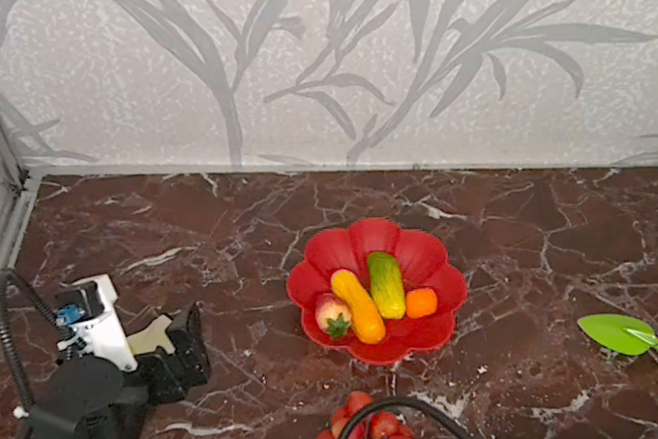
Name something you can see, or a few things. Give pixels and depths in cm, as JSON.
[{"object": "green-yellow fake cucumber", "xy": [385, 275], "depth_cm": 104.4}]
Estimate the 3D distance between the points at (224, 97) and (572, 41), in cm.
55.4
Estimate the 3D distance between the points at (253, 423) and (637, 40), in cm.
80.7
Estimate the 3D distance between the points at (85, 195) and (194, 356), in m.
0.627
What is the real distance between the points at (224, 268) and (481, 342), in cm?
40.5
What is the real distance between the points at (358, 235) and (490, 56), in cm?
34.8
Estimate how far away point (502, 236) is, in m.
1.151
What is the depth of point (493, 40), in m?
1.090
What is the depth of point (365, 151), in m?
1.253
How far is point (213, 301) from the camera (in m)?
1.070
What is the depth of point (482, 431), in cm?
93.8
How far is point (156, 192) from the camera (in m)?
1.215
